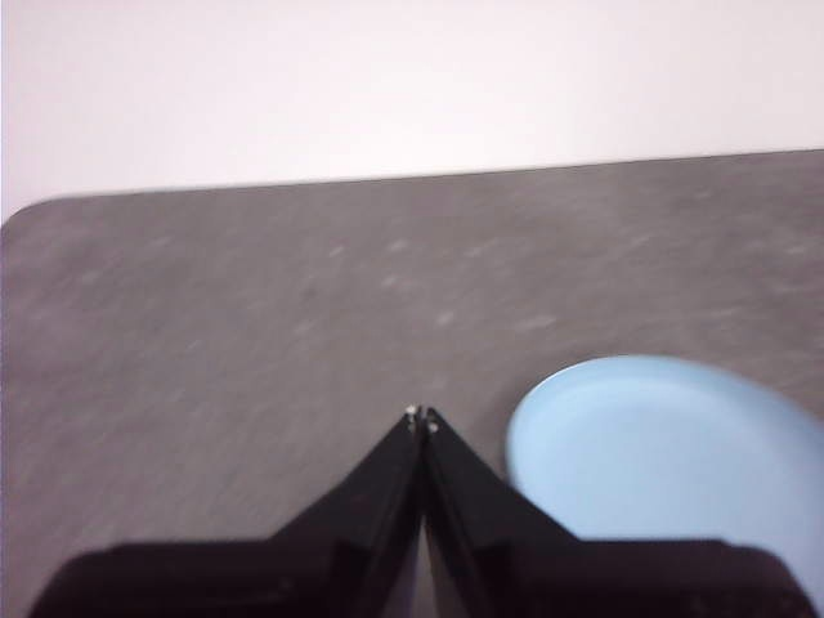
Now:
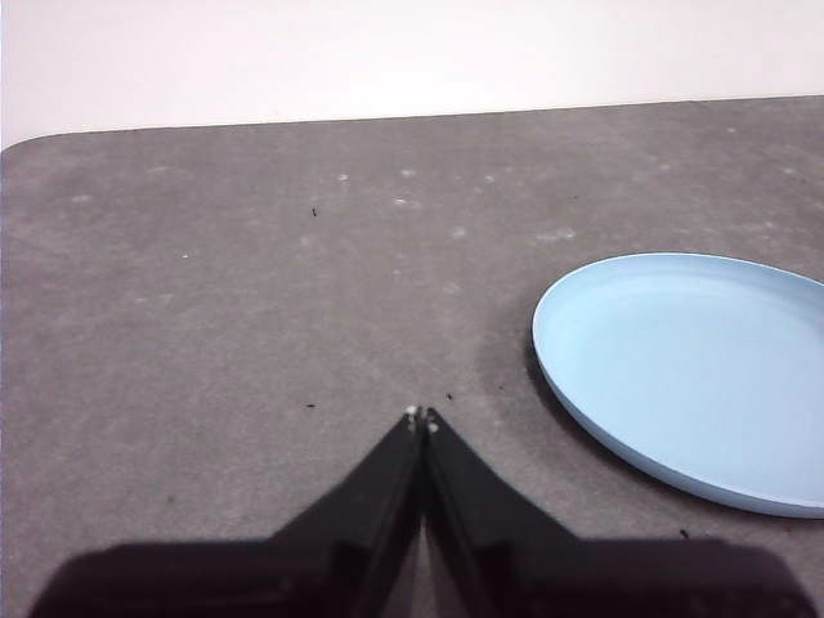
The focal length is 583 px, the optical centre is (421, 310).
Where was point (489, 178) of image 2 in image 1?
[475, 253]
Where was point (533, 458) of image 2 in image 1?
hidden
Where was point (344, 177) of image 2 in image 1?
[338, 250]
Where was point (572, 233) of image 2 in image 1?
[549, 320]
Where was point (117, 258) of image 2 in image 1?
[128, 348]
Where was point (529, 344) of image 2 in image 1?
[506, 447]
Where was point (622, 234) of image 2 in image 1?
[595, 321]
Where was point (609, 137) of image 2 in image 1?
[588, 204]
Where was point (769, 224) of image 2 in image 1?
[730, 311]
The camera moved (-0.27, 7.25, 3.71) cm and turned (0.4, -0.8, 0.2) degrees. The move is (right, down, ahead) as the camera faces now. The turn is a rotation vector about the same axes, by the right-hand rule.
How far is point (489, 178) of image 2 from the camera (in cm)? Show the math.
Same point in image 1: (475, 253)
Lens distortion: small
Corrected for the turn = (475, 253) rotated by (-0.4, 0.8, -0.2) degrees = (483, 257)
Disparity in y = 257 - 178 = 79 px
Pixels from centre = 257 - 310 = -53 px
Depth = (focal length · move down - pixels from centre · move ahead) / disparity = (583 · 7.25 - (-53) · 3.71) / 79 = (4226.75 - (-196.63)) / 79 = 4423.38 / 79 = 56.0 cm
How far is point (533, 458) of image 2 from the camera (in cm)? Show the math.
Same point in image 1: hidden, so can't triangulate
Depth ≈ 27.1 cm
